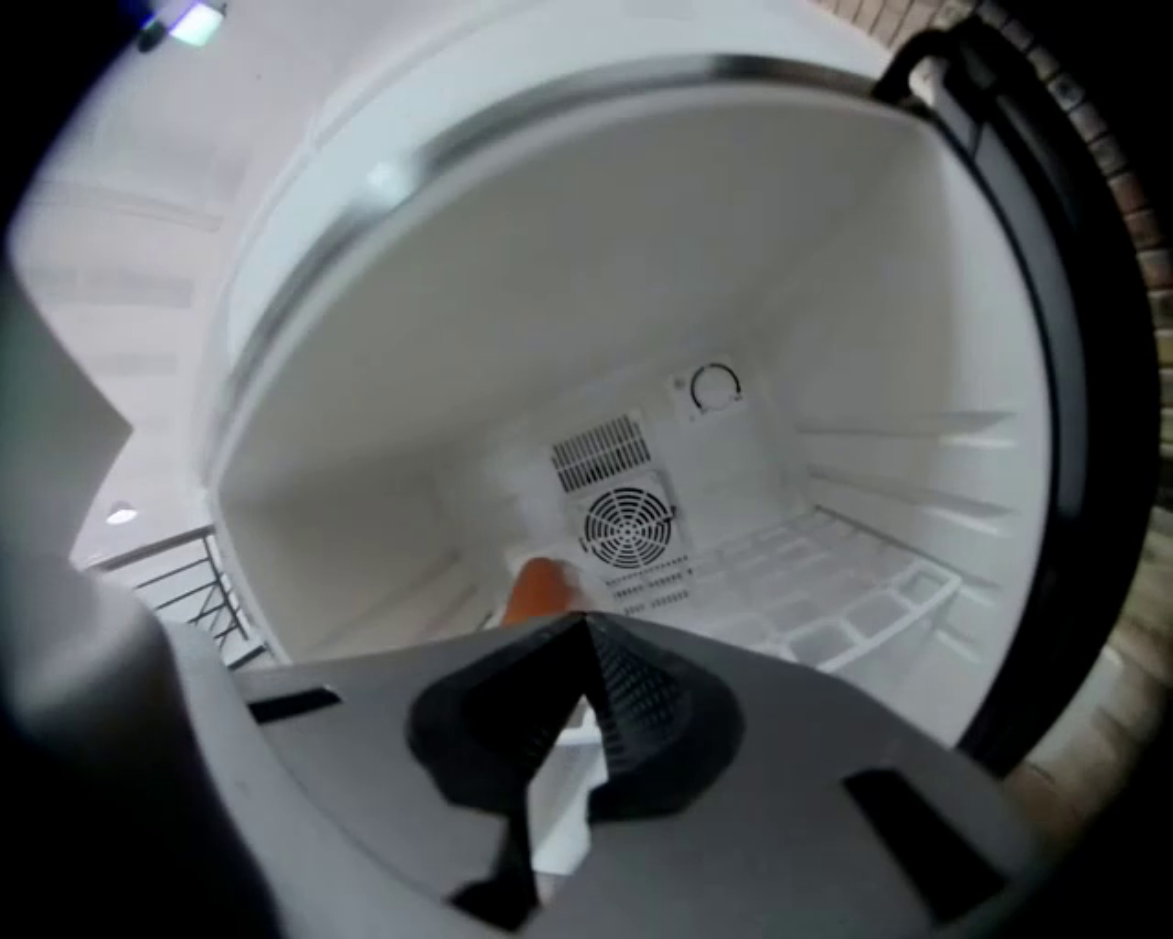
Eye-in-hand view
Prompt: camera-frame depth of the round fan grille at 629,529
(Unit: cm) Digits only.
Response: 24.2

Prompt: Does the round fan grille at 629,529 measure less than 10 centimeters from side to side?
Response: yes

